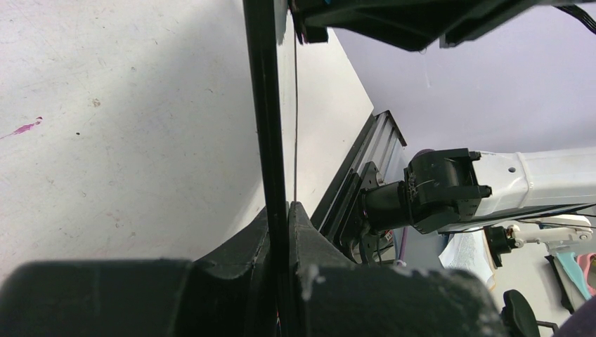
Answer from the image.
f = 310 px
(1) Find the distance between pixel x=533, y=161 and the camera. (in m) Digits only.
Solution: 0.326
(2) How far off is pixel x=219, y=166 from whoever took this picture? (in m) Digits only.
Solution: 0.263
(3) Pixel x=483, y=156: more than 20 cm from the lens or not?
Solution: Yes.
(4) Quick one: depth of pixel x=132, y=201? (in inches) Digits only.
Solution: 7.8
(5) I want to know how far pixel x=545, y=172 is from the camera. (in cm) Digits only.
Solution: 31.8
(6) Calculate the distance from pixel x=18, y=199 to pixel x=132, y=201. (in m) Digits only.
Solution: 0.056
